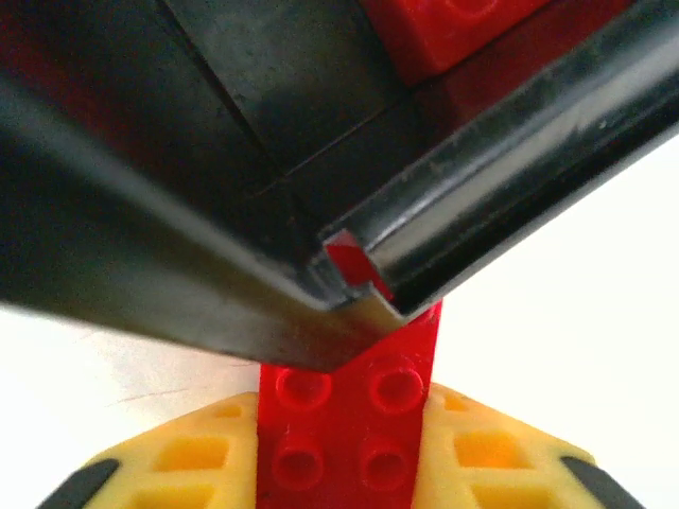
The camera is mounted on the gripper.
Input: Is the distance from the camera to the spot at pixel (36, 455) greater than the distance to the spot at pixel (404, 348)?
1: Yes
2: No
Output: 1
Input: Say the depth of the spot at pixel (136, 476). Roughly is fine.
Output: 2in
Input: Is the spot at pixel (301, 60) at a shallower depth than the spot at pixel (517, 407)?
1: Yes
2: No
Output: 1
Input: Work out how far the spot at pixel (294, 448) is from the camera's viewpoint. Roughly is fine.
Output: 3in
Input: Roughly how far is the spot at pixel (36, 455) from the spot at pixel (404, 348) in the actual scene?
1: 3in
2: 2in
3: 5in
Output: 1
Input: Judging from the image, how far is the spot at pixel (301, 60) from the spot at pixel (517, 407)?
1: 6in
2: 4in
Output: 2
